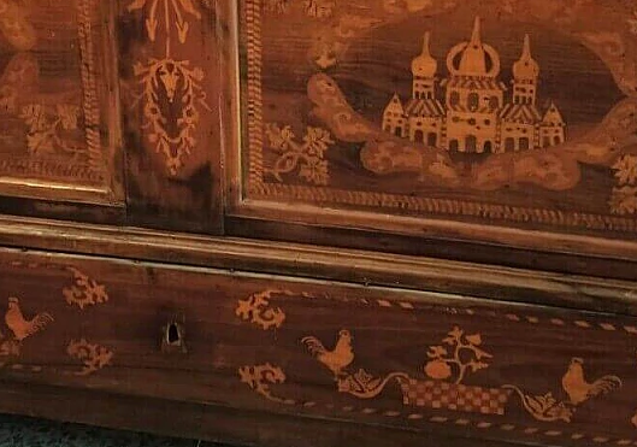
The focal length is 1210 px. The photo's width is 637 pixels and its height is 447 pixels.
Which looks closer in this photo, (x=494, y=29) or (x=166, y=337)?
(x=494, y=29)

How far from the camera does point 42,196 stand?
1.51 m

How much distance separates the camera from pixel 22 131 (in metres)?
1.48

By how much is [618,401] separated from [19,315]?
2.50ft

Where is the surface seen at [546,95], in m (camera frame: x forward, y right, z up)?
(1.34, 0.25, 0.14)

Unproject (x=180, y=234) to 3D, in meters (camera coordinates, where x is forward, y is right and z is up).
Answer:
(1.51, -0.17, -0.01)

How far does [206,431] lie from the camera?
1634 mm

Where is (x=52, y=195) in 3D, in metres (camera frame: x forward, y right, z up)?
(1.50, -0.34, 0.03)

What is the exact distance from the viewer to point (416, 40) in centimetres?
134

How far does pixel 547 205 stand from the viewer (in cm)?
140

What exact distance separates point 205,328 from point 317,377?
155mm

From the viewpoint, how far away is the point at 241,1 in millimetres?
1354

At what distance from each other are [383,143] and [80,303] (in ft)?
1.51

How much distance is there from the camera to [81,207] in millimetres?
1509

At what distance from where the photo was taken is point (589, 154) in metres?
1.36

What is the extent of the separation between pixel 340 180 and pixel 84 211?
331 mm

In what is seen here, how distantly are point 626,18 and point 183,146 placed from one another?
0.53m

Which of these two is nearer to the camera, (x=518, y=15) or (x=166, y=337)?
(x=518, y=15)

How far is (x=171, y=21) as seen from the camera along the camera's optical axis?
1.37 m

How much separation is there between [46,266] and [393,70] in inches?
20.6

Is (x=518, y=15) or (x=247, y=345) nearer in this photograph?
(x=518, y=15)
